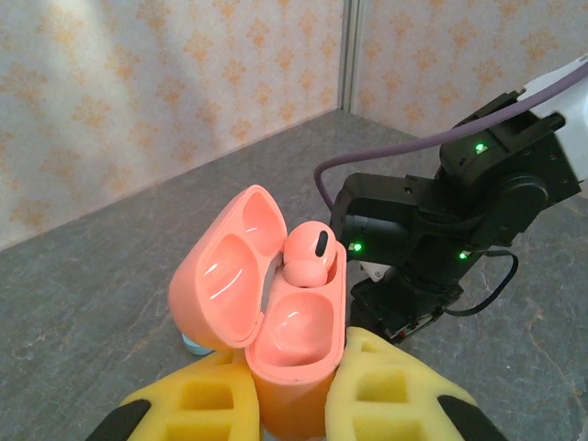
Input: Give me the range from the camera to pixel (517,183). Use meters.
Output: 0.219 meters from the camera.
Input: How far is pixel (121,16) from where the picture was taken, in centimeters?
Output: It's roughly 55.0 centimeters from the lens.
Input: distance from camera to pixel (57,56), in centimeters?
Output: Maybe 51.6 centimeters.
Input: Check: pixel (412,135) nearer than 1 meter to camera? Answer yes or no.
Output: Yes
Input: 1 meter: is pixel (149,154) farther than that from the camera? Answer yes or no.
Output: No
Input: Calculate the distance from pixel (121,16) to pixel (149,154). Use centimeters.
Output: Roughly 23.1 centimeters.
